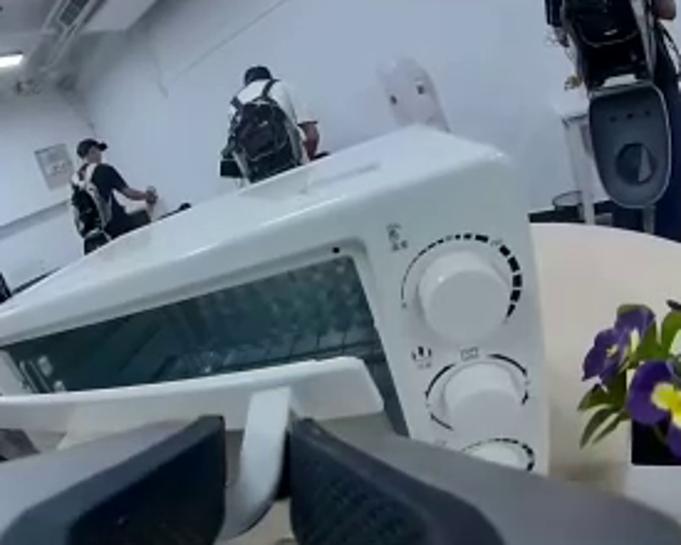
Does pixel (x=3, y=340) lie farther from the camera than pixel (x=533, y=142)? nope
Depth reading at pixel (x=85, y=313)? 20 cm
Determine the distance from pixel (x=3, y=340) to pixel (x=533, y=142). 268 cm
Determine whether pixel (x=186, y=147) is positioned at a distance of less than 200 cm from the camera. nope
